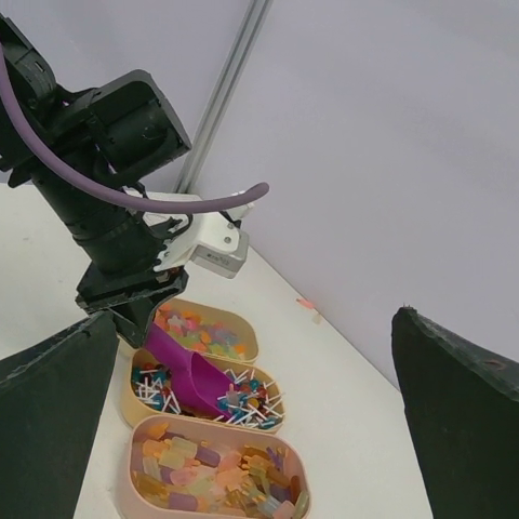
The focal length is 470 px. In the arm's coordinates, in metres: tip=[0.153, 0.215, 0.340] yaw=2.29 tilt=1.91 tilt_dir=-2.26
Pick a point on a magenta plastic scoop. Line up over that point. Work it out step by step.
Magenta plastic scoop: pixel (200, 383)
Going straight down, the gripper lands: below the picture
Error right in the picture ≈ 0.064 m
Error up in the picture ≈ 0.278 m
Picture right, in the arm's axes = (cos(yaw), sin(yaw)) = (cos(2.29), sin(2.29)) = (-0.659, 0.752)
Picture up, in the arm's axes = (-sin(yaw), cos(yaw)) = (-0.752, -0.659)
Move = error right * picture right + error up * picture up = 0.064 * (-0.659, 0.752) + 0.278 * (-0.752, -0.659) = (-0.251, -0.135) m
Goal = tip + move = (0.153, 0.215) + (-0.251, -0.135) = (-0.098, 0.080) m
Length of the move = sqrt((-0.251)^2 + (-0.135)^2) = 0.285 m
Lined up already (within 0.02 m)? 0.285 >= 0.02, so no
